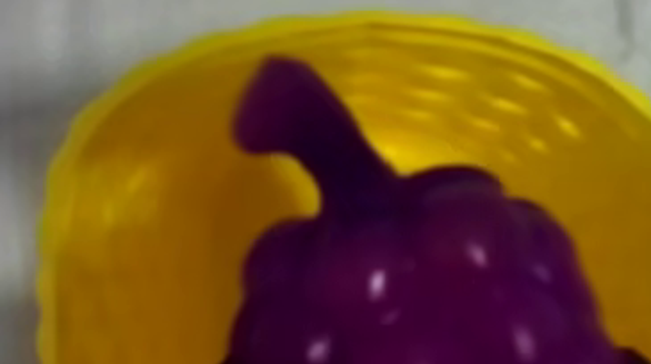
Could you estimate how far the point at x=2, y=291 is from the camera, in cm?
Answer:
It's about 30.7 cm away.
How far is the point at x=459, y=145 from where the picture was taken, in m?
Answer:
The point at x=459, y=145 sits about 0.286 m away.
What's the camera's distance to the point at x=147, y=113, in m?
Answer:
Its depth is about 0.205 m.
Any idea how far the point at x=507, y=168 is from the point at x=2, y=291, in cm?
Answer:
That's roughly 24.1 cm.
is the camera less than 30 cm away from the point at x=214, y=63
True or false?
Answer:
true
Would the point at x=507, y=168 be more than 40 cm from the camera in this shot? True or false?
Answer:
false
